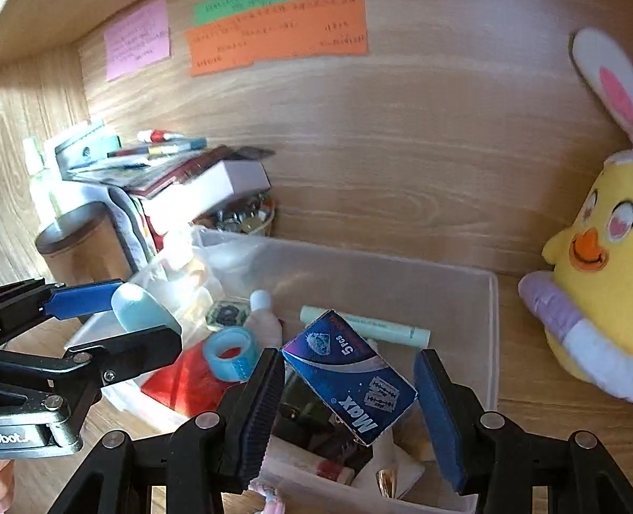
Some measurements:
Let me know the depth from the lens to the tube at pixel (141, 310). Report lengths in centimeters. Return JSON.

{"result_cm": 15.8}

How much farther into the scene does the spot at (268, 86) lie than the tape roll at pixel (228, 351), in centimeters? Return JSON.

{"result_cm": 8.5}

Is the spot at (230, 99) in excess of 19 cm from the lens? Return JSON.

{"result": true}

